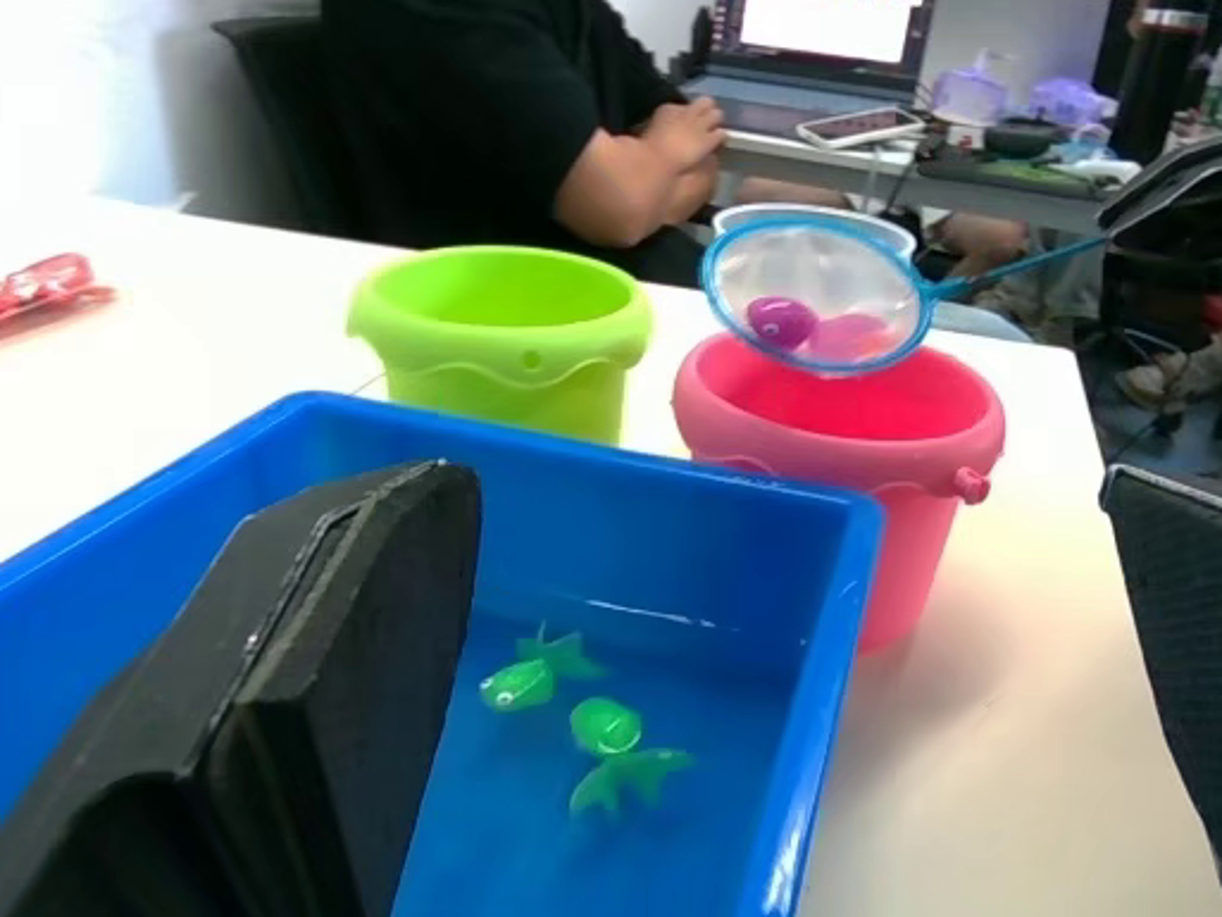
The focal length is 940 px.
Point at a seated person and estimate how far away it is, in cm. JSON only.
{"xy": [532, 103], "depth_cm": 90.7}
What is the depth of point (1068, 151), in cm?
117.2
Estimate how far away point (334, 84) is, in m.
0.932
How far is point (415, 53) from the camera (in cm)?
88.0
